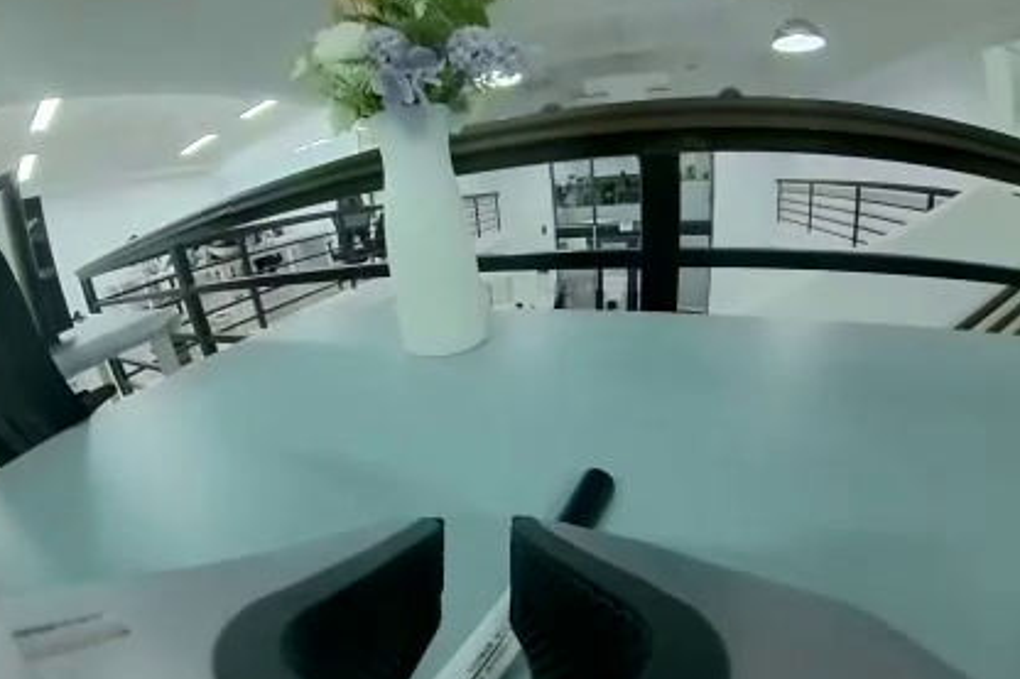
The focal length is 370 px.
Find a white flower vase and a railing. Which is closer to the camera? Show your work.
White flower vase: at (440, 292), depth ~ 36.5 cm
Railing: at (761, 126), depth ~ 41.3 cm
Compare the depths: 36.5 < 41.3
Answer: white flower vase
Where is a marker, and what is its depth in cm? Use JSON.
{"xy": [479, 670], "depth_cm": 9.6}
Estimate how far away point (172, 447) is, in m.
0.255
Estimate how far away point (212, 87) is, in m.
2.253
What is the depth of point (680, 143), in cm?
47.9
